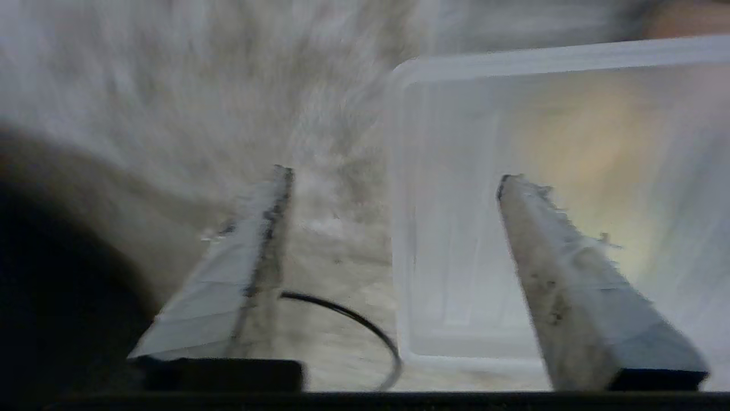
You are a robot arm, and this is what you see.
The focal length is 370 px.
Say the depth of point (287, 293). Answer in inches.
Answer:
approx. 15.5 inches
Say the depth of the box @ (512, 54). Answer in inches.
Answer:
approx. 8.4 inches
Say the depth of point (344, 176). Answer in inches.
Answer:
approx. 11.3 inches
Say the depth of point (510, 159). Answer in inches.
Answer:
approx. 10.2 inches
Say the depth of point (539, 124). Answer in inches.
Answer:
approx. 9.4 inches
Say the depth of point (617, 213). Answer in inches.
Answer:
approx. 10.8 inches
